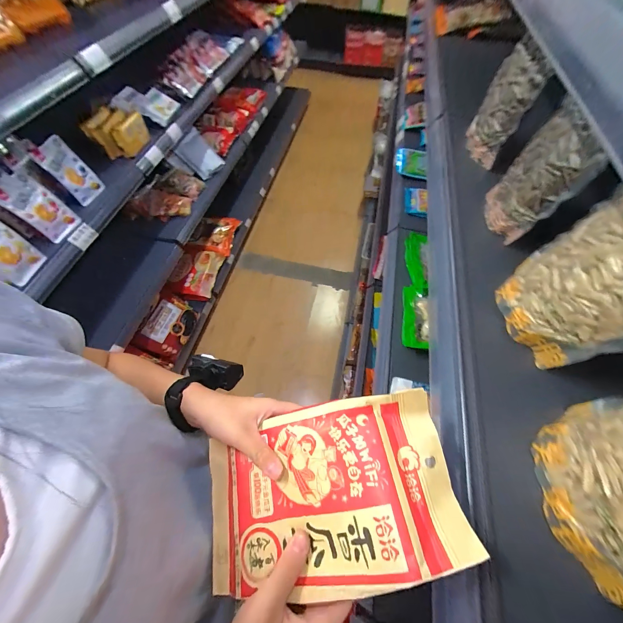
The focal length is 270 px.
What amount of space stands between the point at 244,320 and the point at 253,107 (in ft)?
4.44

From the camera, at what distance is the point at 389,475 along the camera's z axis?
216mm

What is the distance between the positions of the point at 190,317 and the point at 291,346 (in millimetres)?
558

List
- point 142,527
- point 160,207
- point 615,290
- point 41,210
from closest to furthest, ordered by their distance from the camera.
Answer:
point 142,527, point 615,290, point 41,210, point 160,207

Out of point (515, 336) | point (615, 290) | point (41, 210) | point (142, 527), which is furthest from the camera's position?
point (41, 210)

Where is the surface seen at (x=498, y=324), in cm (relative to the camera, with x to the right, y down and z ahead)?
(23.2, 1.6, 33.2)

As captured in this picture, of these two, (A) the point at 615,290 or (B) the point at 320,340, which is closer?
(A) the point at 615,290

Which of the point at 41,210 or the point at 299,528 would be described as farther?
the point at 41,210

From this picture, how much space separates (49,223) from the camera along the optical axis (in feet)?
2.29

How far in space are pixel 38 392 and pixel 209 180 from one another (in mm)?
1494

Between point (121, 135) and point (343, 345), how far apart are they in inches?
49.05

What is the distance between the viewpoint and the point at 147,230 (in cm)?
117.3

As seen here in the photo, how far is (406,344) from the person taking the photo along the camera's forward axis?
0.62 meters

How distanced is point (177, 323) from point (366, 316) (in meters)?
0.91

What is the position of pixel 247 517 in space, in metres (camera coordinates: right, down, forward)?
(-0.057, 0.181, 0.235)

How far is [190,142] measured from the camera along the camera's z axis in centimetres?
135.9

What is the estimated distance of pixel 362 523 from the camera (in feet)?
0.67

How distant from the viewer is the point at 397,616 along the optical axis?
0.41m

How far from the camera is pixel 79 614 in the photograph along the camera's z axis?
146 mm

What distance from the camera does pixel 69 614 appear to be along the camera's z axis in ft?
0.47

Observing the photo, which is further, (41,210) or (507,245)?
(41,210)

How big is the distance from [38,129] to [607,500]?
4.768 ft

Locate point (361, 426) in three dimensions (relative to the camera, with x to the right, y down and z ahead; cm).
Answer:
(4.4, 10.3, 23.7)
